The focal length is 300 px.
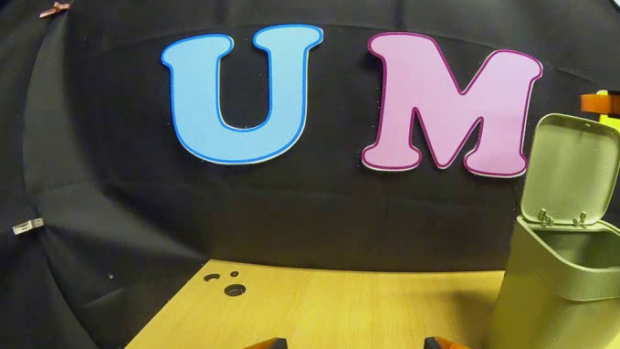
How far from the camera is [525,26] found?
41.4 cm

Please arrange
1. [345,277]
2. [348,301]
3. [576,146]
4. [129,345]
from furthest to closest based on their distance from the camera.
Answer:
1. [345,277]
2. [348,301]
3. [129,345]
4. [576,146]

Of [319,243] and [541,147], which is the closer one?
[541,147]

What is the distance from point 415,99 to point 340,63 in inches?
6.21

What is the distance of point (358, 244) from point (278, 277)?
0.224 metres

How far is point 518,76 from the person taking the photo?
1.458 ft

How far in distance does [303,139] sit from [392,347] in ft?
1.530

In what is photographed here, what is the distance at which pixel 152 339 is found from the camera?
426mm

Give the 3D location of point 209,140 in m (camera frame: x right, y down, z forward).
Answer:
(-0.206, -0.083, 0.573)

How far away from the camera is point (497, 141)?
1.623 feet

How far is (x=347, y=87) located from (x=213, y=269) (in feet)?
1.981

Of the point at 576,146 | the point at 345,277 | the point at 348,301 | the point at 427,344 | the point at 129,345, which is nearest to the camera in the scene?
the point at 427,344

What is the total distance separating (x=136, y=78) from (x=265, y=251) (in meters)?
0.563

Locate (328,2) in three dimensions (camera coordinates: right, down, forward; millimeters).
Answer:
(18, -378, 472)

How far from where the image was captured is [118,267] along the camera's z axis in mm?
730

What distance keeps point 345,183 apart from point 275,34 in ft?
1.190

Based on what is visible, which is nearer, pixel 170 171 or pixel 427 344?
pixel 427 344

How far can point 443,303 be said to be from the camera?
0.522 metres

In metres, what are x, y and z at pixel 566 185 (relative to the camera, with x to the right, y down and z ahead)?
(0.399, 0.001, 0.331)

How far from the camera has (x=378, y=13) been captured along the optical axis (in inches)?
18.35

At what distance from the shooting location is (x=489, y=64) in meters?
0.456

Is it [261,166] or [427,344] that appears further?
[261,166]

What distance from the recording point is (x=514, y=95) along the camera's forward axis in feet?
1.501
